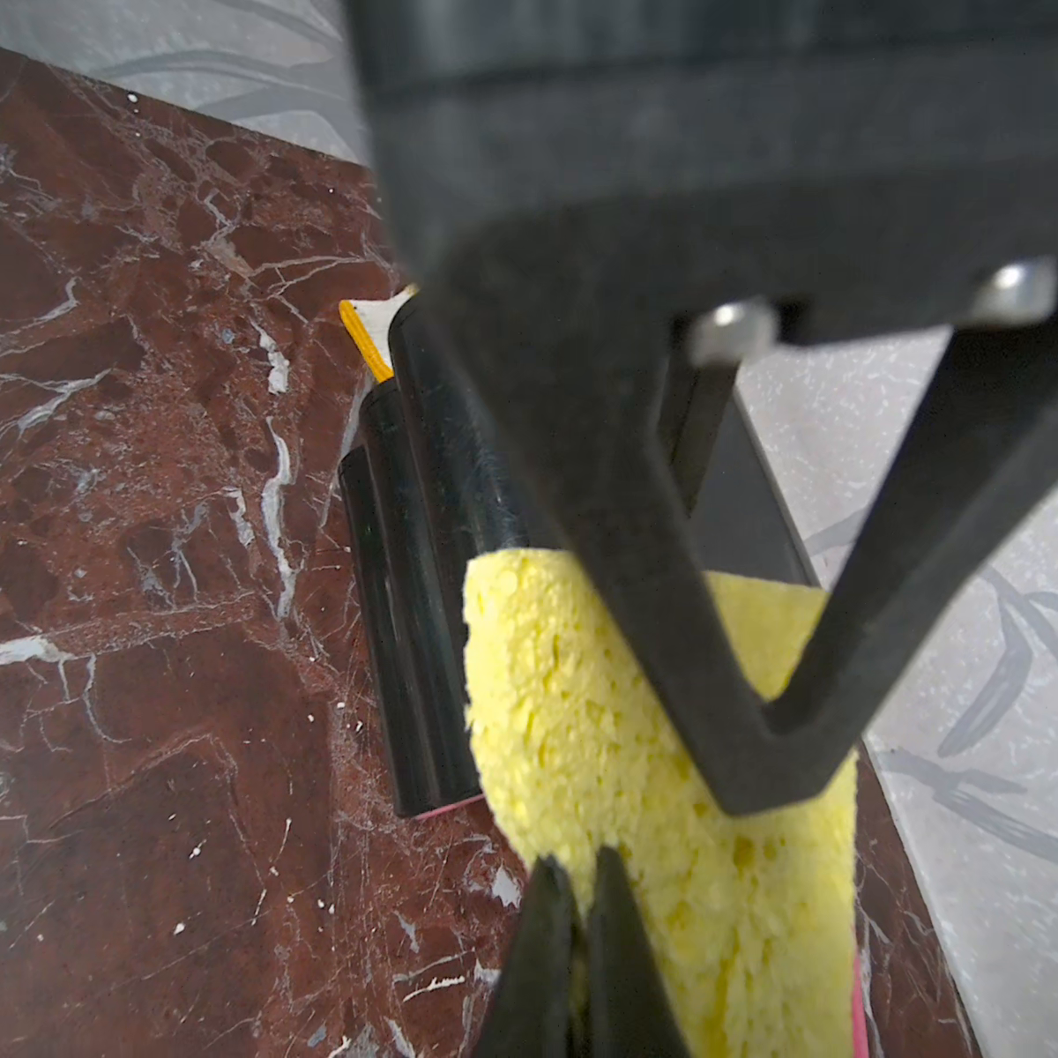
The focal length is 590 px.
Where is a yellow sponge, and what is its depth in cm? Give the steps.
Pixel: (589, 777)
Opposite edges: (471, 563), (849, 995)
Apparent span = √((849 - 471)² + (995 - 563)²) = 574 px
Real span ≈ 9.9 cm
Distance from the camera = focal length · real span / apparent span = 590 · 9.9 / 574 = 10.2 cm
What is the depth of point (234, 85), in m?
0.497
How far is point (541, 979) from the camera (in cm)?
6.8
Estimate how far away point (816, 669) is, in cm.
7.5
